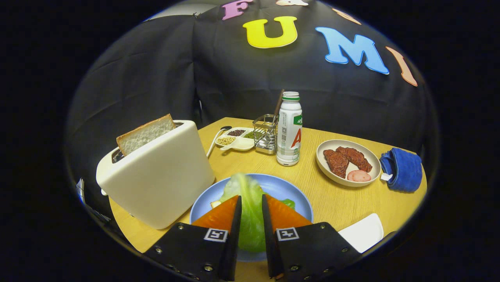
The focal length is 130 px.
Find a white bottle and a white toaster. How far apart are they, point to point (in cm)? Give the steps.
White bottle: at (290, 110), depth ≈ 25.4 cm
White toaster: at (155, 180), depth ≈ 14.2 cm
Difference across the image ≈ 26.8 cm
Depth difference = 25.4 - 14.2 = 11.2 cm
Total distance = sqrt(difference across the image^2 + depth difference^2) = sqrt(26.8^2 + 11.2^2) = 29.0 cm
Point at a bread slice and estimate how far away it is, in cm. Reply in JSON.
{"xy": [148, 134], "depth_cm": 15.8}
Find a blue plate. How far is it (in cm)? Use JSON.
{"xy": [282, 190], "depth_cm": 23.1}
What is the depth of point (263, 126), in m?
0.35
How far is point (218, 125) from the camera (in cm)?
65.3
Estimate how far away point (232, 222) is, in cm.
8.6
